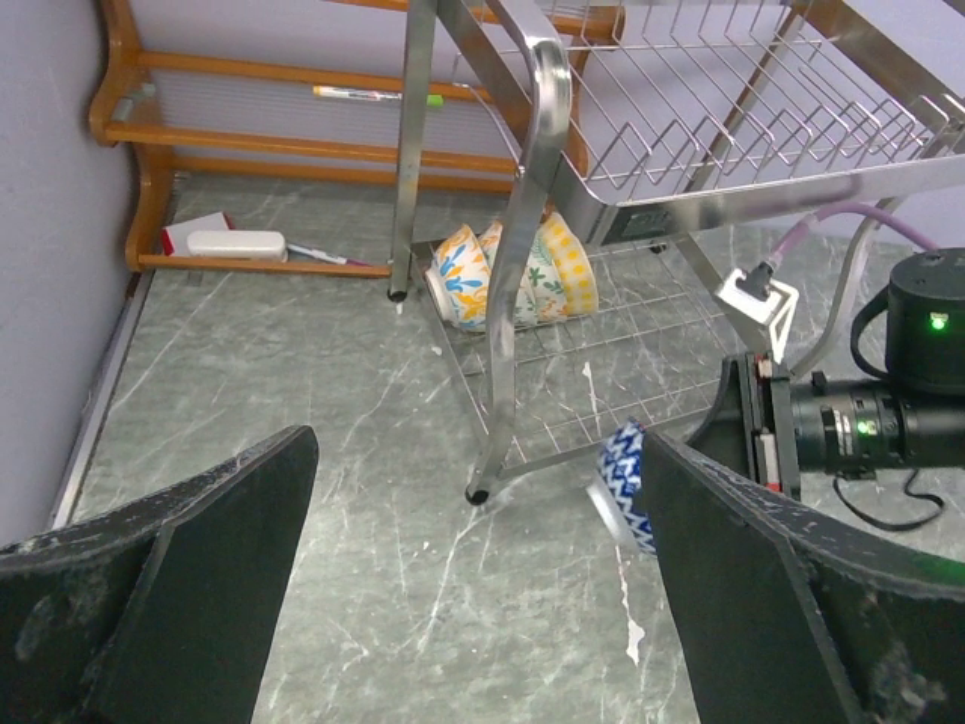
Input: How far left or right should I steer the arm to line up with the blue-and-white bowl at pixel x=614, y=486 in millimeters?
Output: Right: 93 millimetres.
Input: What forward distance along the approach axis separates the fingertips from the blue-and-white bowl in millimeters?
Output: 126 millimetres.
